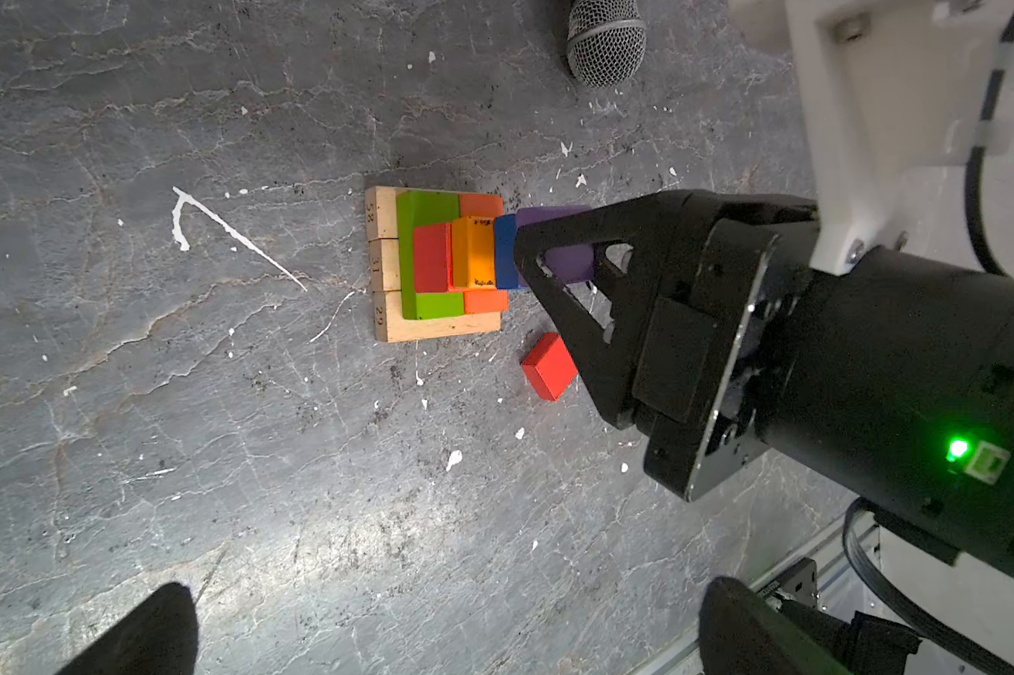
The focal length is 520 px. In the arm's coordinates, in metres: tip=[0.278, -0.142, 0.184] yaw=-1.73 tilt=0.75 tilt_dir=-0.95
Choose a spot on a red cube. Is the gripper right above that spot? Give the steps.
Red cube: pixel (547, 363)
Spot straight below the gripper: (236, 449)
Offset right in the image: about 0.181 m
Offset up in the image: about 0.032 m
Image right, in the arm's axes = (cos(yaw), sin(yaw)) = (cos(-1.73), sin(-1.73)) = (-0.159, -0.987)
Image up, in the arm's axes = (-sin(yaw), cos(yaw)) = (0.987, -0.159)
Move = offset right * image right + offset up * image up = 0.181 * (-0.159, -0.987) + 0.032 * (0.987, -0.159) = (0.003, -0.184) m
New position = tip + move = (0.278, -0.142) + (0.003, -0.184) = (0.281, -0.326) m
Distance to move = sqrt(0.003^2 + (-0.184)^2) = 0.184 m
Lined up (within 0.02 m)? 0.184 >= 0.02, so no
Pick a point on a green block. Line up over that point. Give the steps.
Green block: pixel (423, 208)
Spot straight below the gripper: (236, 449)
Offset right in the image: about 0.080 m
Offset up in the image: about 0.108 m
Image right, in the arm's axes = (cos(yaw), sin(yaw)) = (cos(-1.73), sin(-1.73)) = (-0.159, -0.987)
Image up, in the arm's axes = (-sin(yaw), cos(yaw)) = (0.987, -0.159)
Move = offset right * image right + offset up * image up = 0.080 * (-0.159, -0.987) + 0.108 * (0.987, -0.159) = (0.094, -0.096) m
New position = tip + move = (0.278, -0.142) + (0.094, -0.096) = (0.372, -0.238) m
Distance to move = sqrt(0.094^2 + (-0.096)^2) = 0.134 m
Lined up to begin with (within 0.02 m)? 0.134 >= 0.02, so no
